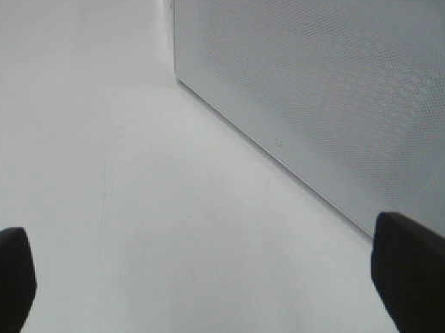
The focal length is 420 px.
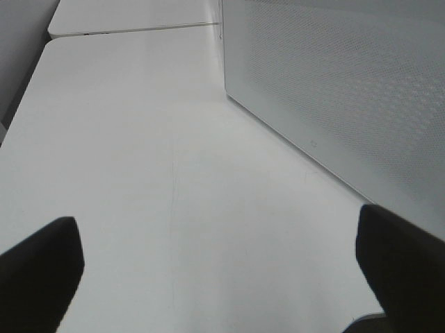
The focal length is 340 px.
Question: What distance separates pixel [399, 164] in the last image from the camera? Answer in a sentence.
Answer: The z-distance from the camera to pixel [399, 164] in the last image is 13.2 in.

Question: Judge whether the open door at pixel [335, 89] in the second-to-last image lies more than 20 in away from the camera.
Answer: no

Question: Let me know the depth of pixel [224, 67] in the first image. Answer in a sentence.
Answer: Seen from the camera, pixel [224, 67] in the first image lies at a depth of 17.9 in.

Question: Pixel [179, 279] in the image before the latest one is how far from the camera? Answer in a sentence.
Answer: Pixel [179, 279] in the image before the latest one is at a depth of 15.1 in.

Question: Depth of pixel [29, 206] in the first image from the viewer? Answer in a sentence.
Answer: Looking through the camera, pixel [29, 206] in the first image is about 16.5 in away.

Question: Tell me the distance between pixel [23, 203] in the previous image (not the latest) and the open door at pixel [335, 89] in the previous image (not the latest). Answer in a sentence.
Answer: Between pixel [23, 203] in the previous image (not the latest) and the open door at pixel [335, 89] in the previous image (not the latest), the distance is 12.5 in.

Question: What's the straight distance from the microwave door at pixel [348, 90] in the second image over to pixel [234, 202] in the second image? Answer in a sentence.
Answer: The Euclidean distance from the microwave door at pixel [348, 90] in the second image to pixel [234, 202] in the second image measures 7.3 in.

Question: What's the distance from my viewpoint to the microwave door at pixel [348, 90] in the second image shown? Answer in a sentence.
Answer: The microwave door at pixel [348, 90] in the second image shown is at a depth of 13.4 in.

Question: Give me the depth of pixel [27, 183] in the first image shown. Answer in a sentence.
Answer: The image puts pixel [27, 183] in the first image shown at a depth of 17.2 in.

